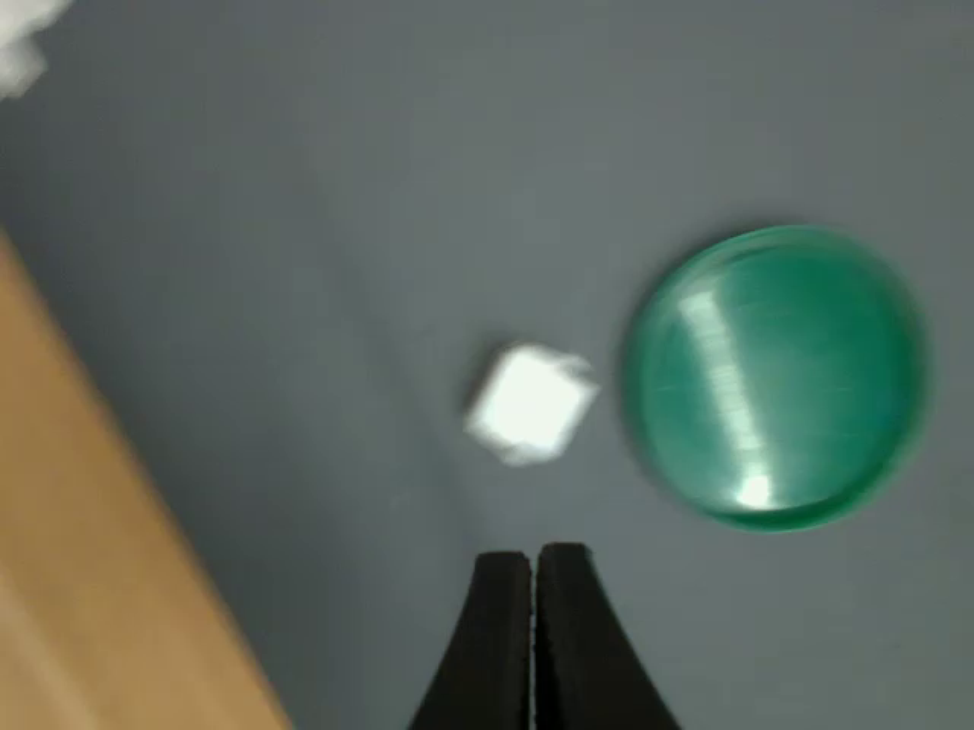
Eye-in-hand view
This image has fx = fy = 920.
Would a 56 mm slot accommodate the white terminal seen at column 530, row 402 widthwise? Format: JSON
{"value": true}

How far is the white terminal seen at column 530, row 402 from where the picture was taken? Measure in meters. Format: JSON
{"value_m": 0.24}

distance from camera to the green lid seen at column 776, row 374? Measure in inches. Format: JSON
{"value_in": 10}

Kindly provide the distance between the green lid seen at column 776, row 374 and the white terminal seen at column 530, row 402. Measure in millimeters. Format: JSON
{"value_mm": 71}

